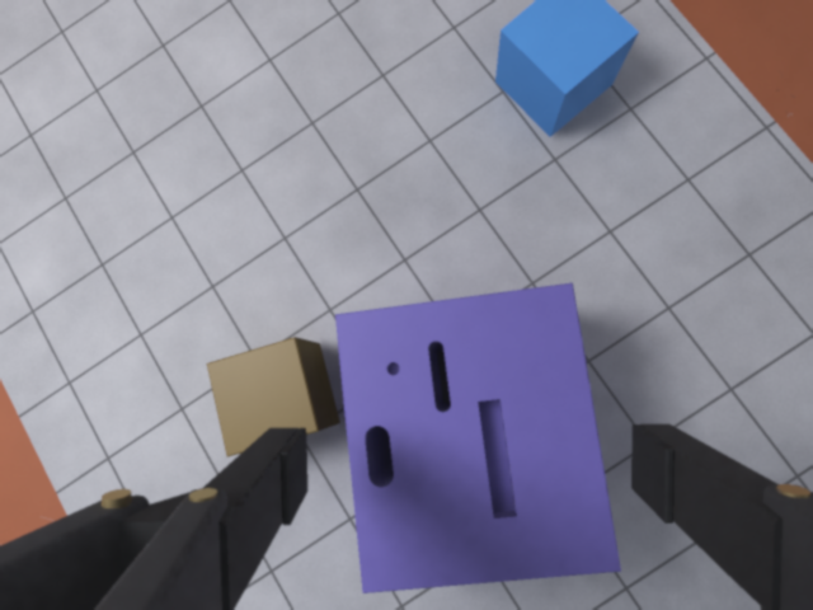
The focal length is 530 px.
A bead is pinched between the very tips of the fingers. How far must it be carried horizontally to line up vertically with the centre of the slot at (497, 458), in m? 0.010
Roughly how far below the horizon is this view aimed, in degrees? 80
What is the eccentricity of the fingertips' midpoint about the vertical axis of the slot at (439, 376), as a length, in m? 0.023
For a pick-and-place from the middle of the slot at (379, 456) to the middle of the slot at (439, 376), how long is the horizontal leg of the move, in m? 0.032
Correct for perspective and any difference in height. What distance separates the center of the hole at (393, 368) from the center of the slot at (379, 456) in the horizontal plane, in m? 0.029
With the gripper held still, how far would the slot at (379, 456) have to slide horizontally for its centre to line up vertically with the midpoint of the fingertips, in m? 0.029
